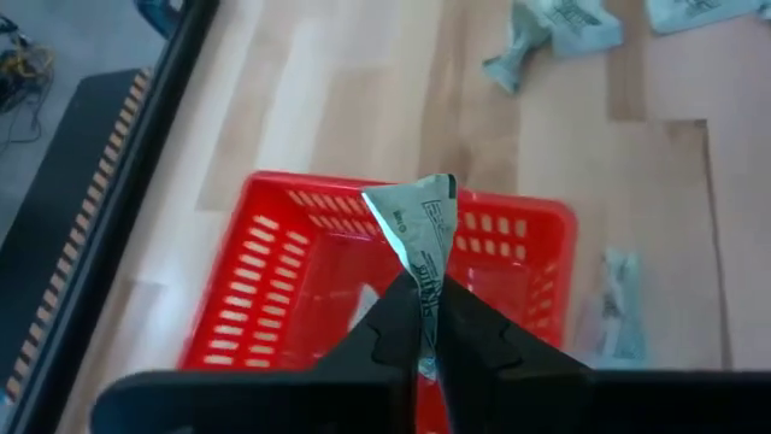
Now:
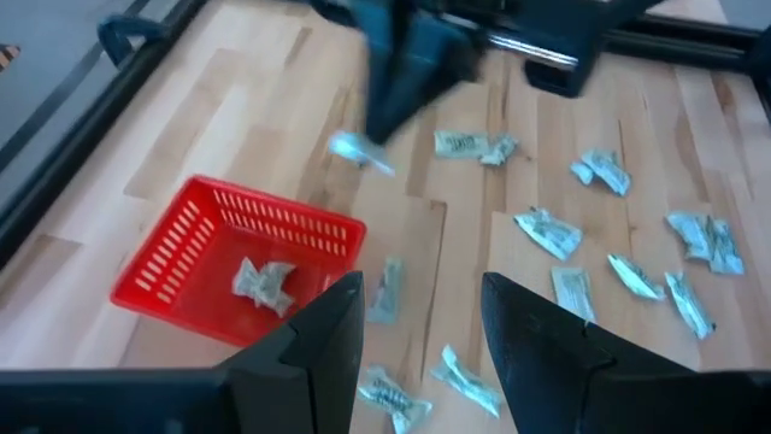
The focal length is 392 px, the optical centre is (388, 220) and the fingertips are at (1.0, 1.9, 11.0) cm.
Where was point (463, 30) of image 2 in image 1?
out of view
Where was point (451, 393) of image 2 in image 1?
out of view
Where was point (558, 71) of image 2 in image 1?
out of view
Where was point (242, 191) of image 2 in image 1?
[328, 183]
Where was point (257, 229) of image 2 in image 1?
[369, 235]
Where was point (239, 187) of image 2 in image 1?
[321, 179]
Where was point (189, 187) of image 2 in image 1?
[251, 193]
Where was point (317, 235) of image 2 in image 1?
[467, 234]
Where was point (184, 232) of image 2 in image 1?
[262, 261]
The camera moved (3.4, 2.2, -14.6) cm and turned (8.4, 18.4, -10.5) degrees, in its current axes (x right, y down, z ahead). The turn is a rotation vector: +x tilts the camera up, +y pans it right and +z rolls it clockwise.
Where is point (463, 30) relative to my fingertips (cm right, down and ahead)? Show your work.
In image 1: out of view, so can't triangulate
Estimated depth ≈ 19.3 cm
Right of the camera = (x - centre x) * depth / focal length = (463 - 388) * 19.3 / 392 = 3.7 cm
Down from the camera = (y - centre y) * depth / focal length = (30 - 220) * 19.3 / 392 = -9.4 cm
Offset = (right, down, depth) - fingertips = (3.7, -9.4, 19.3) - (1.0, 1.9, 11.0) = (2.7, -11.3, 8.3) cm
If I closed now, would that point be between the fingertips? no
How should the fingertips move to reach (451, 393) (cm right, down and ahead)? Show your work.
In image 1: out of view, so can't triangulate
Estimated depth ≈ 29.3 cm
Right of the camera = (x - centre x) * depth / focal length = (451 - 388) * 29.3 / 392 = 4.7 cm
Down from the camera = (y - centre y) * depth / focal length = (393 - 220) * 29.3 / 392 = 12.9 cm
Offset = (right, down, depth) - fingertips = (4.7, 12.9, 29.3) - (1.0, 1.9, 11.0) = (3.7, 11.0, 18.3) cm
If I closed now, would that point be between the fingertips? no
